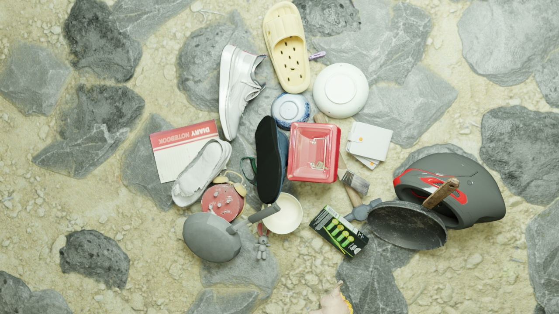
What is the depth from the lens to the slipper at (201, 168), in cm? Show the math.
Edge pixels: (228, 142), (175, 204)
Physical size parallel to the image plane ≈ 23.0 cm
Size in the image = sqrt((228 - 175)^2 + (204 - 142)^2) = 82 px
Focal length ≈ 400 px
Depth = focal length * physical size / size in the image = 400 * 23.0 / 82 = 112.2 cm
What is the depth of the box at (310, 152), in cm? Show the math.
Edge pixels: (313, 122), (313, 182)
Physical size parallel to the image plane ≈ 15.8 cm
Size in the image = 182 - 122 = 60 px
Depth = focal length * physical size / size in the image = 400 * 15.8 / 60 = 105.3 cm
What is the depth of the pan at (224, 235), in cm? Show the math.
Edge pixels: (184, 222), (280, 210)
Physical size parallel to the image plane ≈ 26.0 cm
Size in the image = sqrt((280 - 184)^2 + (222 - 210)^2) = 97 px
Depth = focal length * physical size / size in the image = 400 * 26.0 / 97 = 107.2 cm
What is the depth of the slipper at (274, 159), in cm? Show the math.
Edge pixels: (271, 116), (271, 203)
Physical size parallel to the image plane ≈ 23.3 cm
Size in the image = 203 - 116 = 87 px
Depth = focal length * physical size / size in the image = 400 * 23.3 / 87 = 107.1 cm
